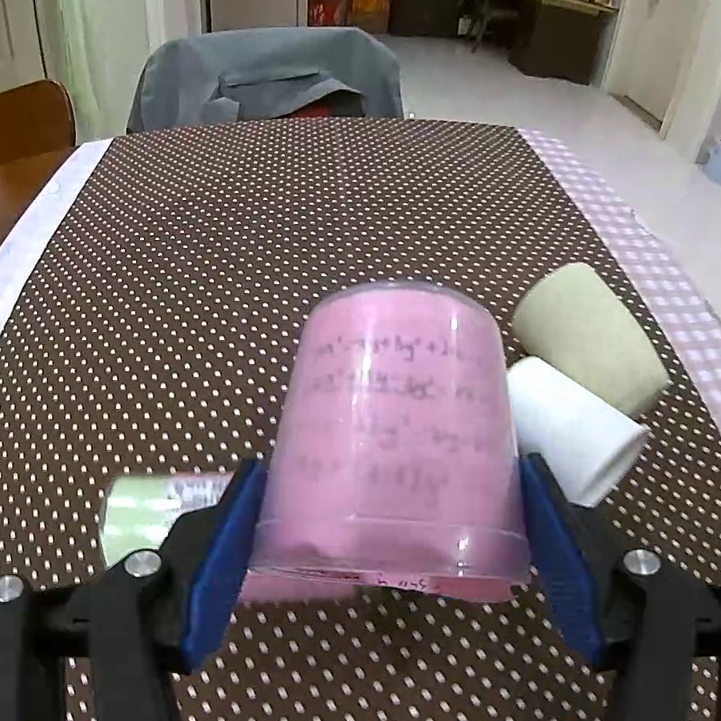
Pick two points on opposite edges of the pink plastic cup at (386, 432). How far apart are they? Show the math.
Actual span ~ 5.2 cm
Opposite edges: (282, 418), (515, 450)
Span in pixels = sqrt((515 - 282)**2 + (450 - 418)**2) = 235 px
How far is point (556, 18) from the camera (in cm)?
300.4
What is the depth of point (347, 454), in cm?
9.4
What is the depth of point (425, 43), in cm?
378.8
